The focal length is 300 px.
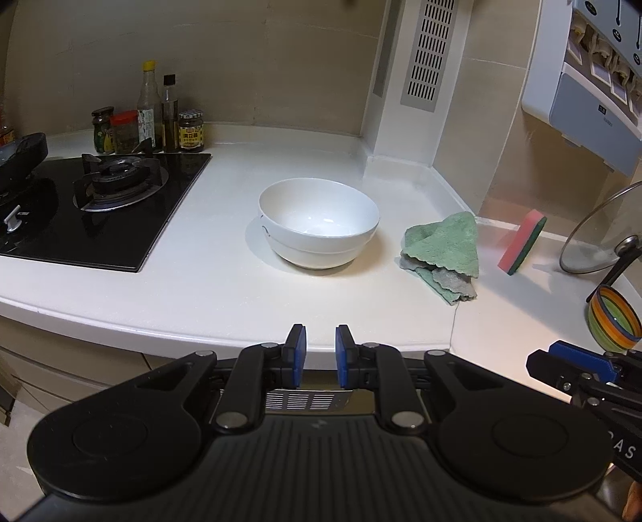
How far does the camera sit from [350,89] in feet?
2.229

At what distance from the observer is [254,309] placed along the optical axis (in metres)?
0.337

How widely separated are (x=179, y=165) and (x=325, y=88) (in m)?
0.408

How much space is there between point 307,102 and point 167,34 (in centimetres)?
43.6

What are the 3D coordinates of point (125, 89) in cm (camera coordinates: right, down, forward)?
(-55.2, -49.0, 59.4)

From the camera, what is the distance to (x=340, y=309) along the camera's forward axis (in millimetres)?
360

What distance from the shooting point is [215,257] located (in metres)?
0.394

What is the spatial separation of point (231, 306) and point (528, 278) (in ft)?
1.729

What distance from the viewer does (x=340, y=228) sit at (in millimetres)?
463

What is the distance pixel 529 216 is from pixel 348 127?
51.9 centimetres

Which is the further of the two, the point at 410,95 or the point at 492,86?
the point at 410,95

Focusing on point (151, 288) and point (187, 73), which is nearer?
point (151, 288)

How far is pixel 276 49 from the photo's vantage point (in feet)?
1.953

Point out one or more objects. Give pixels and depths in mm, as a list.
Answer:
- bowl (318, 223): 470 mm

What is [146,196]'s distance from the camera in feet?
1.543

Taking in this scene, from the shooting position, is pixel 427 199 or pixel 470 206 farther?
pixel 427 199

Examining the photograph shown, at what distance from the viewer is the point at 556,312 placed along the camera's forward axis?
421 millimetres

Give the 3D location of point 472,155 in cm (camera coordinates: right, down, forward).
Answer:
(28.7, -21.4, 50.4)
